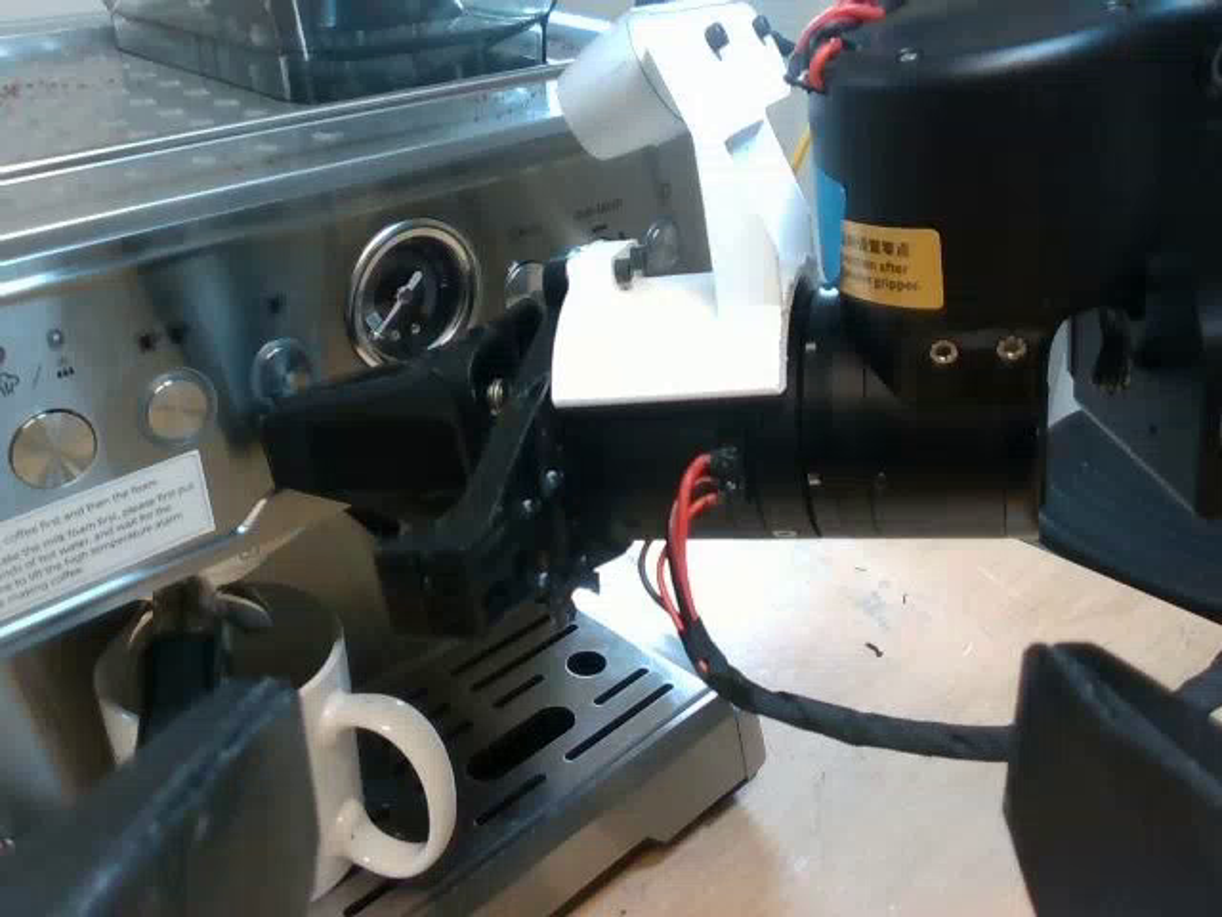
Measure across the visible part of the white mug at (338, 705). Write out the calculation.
True size: about 10.7 cm
Endpoints: (298, 592), (399, 877)
Size in pixels = sqrt((399 - 298)^2 + (877 - 592)^2) = 302 px
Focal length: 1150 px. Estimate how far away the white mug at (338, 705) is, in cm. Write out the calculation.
Depth = focal length * true size / size in pixels = 1150 * 10.7 / 302 = 40.7 cm
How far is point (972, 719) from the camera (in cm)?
59.5
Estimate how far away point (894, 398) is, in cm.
22.4
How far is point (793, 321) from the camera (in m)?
0.237
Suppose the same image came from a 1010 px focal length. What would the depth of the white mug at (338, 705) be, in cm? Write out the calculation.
Depth = focal length * true size / size in pixels = 1010 * 10.7 / 302 = 35.8 cm
